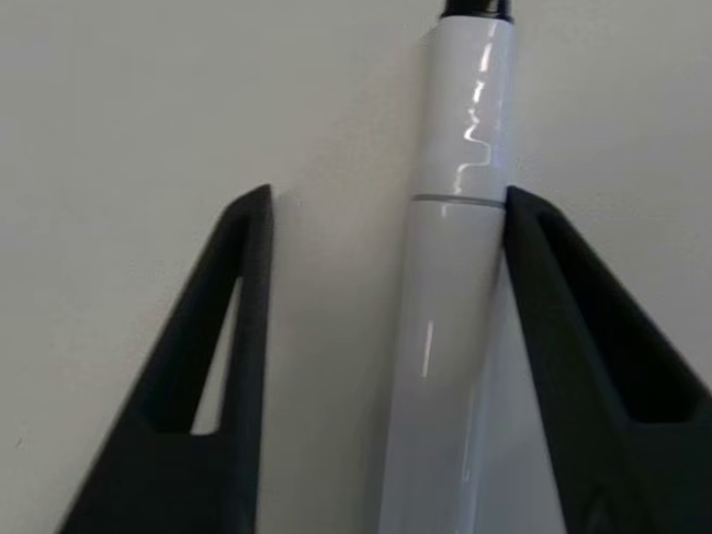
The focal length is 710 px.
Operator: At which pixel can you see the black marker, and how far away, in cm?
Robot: (453, 299), 12 centimetres
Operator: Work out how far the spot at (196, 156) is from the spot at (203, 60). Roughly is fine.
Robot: 2 centimetres.
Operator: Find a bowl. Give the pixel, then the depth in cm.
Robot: The camera can't see the bowl from here.
